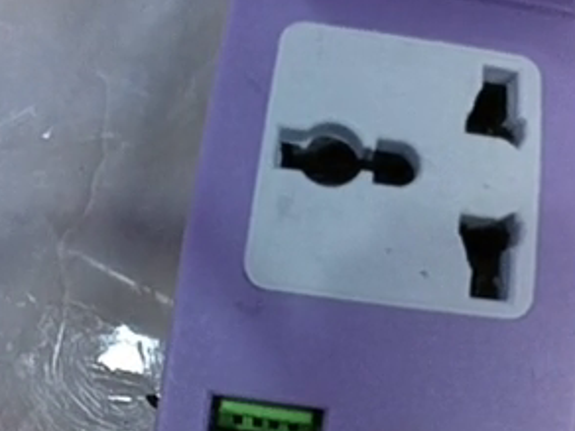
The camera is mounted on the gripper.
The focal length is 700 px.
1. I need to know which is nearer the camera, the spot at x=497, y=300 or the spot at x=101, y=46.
The spot at x=497, y=300
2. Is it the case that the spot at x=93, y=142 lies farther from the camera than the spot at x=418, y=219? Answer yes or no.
Yes
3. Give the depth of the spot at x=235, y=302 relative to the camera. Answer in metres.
Roughly 0.077 m
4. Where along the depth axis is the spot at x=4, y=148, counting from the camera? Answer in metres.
Roughly 0.114 m
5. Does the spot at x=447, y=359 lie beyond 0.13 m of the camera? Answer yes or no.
No
